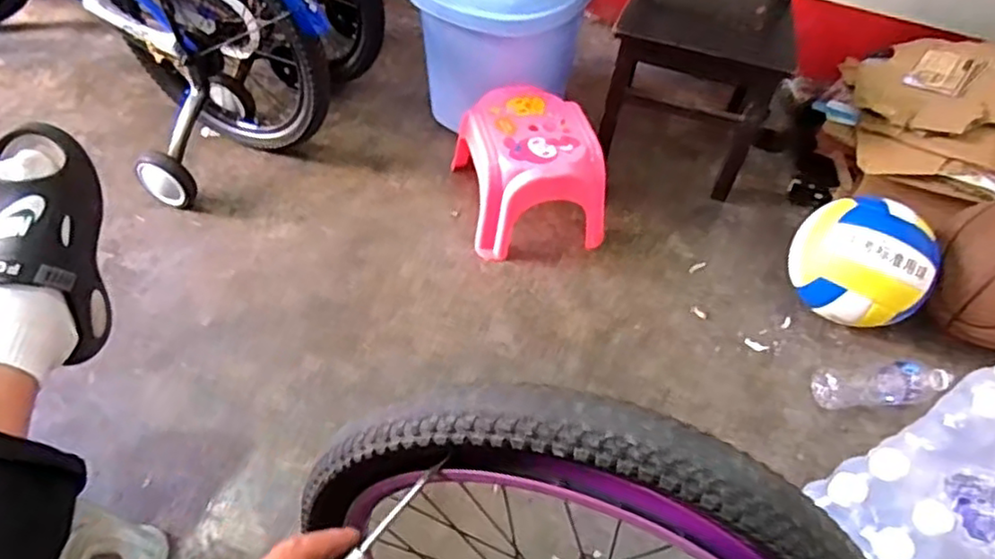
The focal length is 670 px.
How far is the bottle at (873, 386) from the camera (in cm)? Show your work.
Opposite edges: (810, 390), (954, 379)
Physical size ~ 21.9 cm
Size in pixels = sqrt((954 - 810)**2 + (390 - 379)**2) = 144 px
Depth = focal length * physical size / size in pixels = 670 * 21.9 / 144 = 101.9 cm
